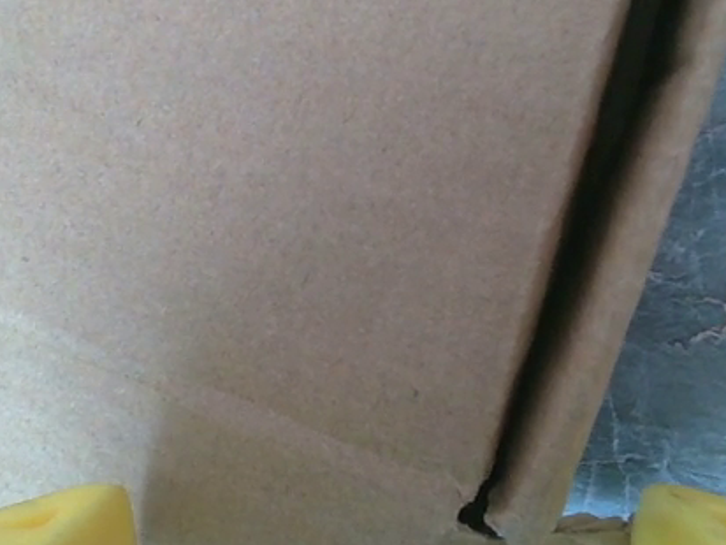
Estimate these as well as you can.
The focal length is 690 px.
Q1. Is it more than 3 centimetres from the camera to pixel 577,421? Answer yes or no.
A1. Yes

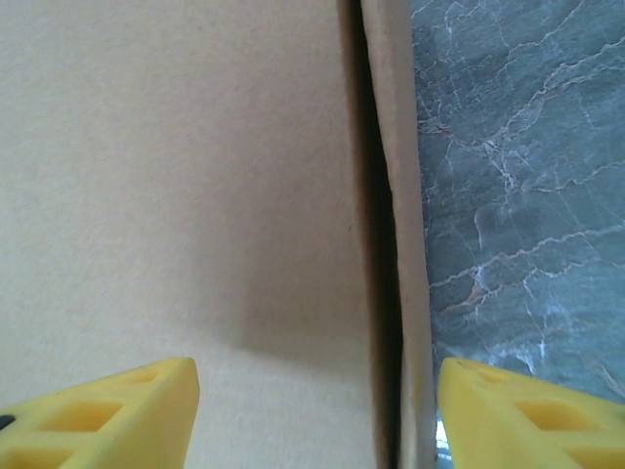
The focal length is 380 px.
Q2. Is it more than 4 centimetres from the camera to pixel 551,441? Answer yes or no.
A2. Yes

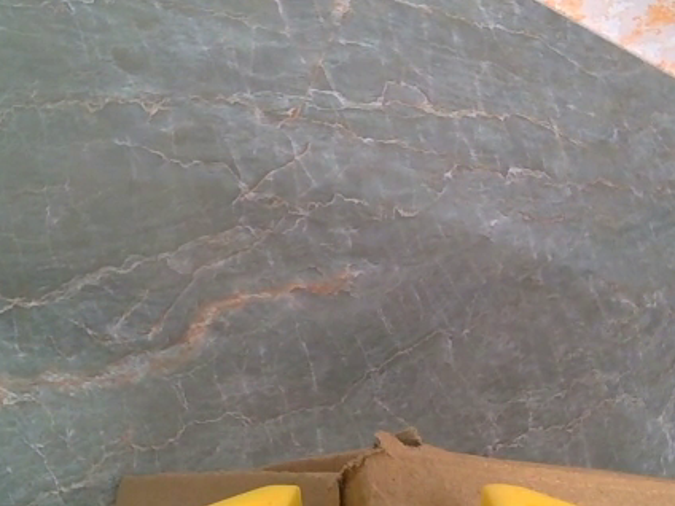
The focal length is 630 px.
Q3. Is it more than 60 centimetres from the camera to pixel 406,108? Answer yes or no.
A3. No

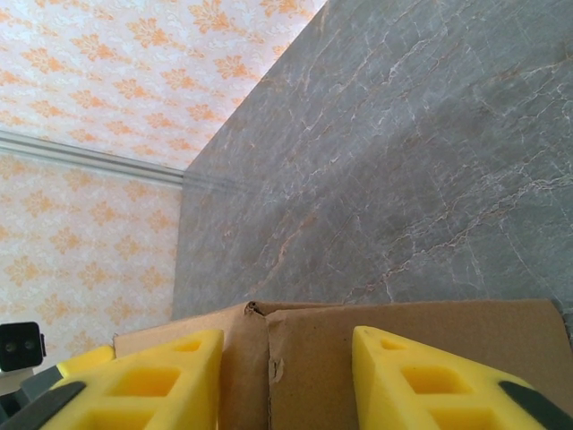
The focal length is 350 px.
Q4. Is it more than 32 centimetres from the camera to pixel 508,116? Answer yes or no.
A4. No

